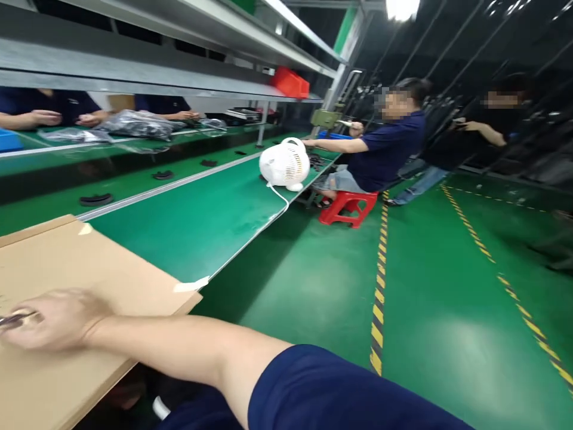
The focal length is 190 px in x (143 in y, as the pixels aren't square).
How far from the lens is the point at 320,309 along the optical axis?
113.5 cm

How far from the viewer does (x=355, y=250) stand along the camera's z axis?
161.1 cm

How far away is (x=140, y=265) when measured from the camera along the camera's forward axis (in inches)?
14.97

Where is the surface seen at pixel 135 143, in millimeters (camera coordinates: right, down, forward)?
(-926, -582, 1055)

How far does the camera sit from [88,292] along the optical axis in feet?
0.942

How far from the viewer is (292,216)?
5.864ft

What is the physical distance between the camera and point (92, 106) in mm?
1020

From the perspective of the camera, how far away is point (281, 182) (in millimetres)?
788

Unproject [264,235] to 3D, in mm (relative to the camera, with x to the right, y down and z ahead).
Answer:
(-167, 201, 1378)

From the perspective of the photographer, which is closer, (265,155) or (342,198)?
(265,155)

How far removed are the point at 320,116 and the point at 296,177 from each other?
0.975m

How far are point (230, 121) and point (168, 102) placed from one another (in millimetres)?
510

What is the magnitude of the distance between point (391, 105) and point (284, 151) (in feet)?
2.567

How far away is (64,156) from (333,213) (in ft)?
6.294

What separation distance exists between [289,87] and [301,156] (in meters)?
0.848

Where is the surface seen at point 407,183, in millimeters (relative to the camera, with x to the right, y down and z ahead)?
(1424, -497, 2385)

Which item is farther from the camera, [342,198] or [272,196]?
[342,198]

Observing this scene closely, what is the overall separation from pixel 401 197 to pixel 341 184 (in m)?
1.548

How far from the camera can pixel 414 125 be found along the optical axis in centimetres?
111.6

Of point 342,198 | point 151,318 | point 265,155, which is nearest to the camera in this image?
point 151,318

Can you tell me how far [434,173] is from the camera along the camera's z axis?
2.025 meters

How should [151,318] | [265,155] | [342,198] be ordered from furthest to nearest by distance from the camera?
[342,198] → [265,155] → [151,318]
